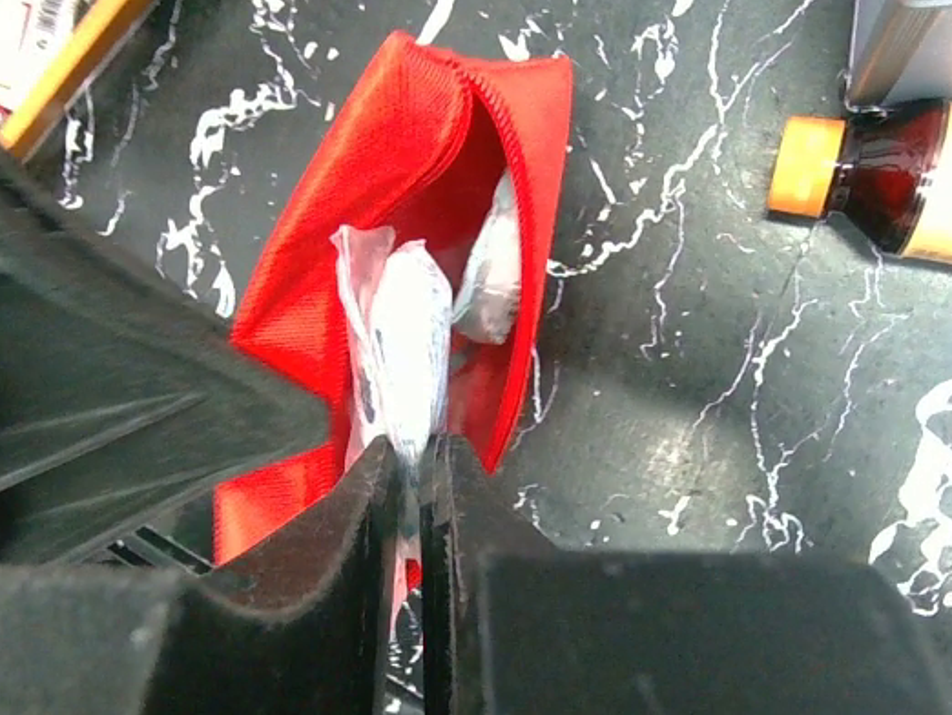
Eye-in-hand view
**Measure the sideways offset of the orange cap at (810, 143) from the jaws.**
11.4 cm to the right

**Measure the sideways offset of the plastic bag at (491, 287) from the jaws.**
1.8 cm to the right

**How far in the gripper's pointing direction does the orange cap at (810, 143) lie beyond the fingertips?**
9.8 cm

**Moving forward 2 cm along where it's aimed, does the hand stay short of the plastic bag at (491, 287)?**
yes

